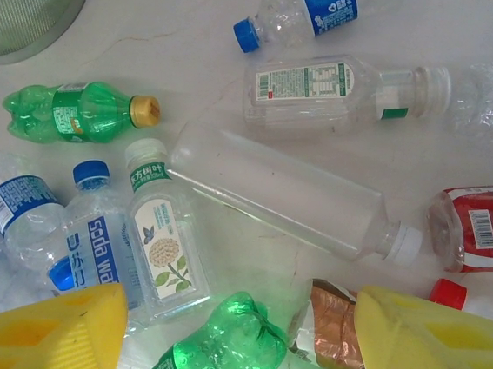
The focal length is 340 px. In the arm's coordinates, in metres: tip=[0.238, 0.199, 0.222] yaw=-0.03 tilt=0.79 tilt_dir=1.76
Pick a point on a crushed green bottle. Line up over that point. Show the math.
Crushed green bottle: pixel (221, 345)
Going straight down, the gripper lands at: (293, 290)
Offset right in the image ≈ -0.049 m
Offset up in the image ≈ -0.036 m
Image right, in the arm's axes = (cos(yaw), sin(yaw)) = (cos(-0.03), sin(-0.03)) = (1.000, -0.030)
Image up, in the arm's axes = (-sin(yaw), cos(yaw)) = (0.030, 1.000)
Move = offset right × image right + offset up × image up = -0.049 × (1.000, -0.030) + (-0.036) × (0.030, 1.000) = (-0.050, -0.035) m
Target = tip + move = (0.238, 0.199) + (-0.050, -0.035) = (0.188, 0.164) m
Length of the move = √((-0.050)² + (-0.035)²) = 0.061 m
Lined up already (within 0.02 m)? 0.061 ≥ 0.02, so no
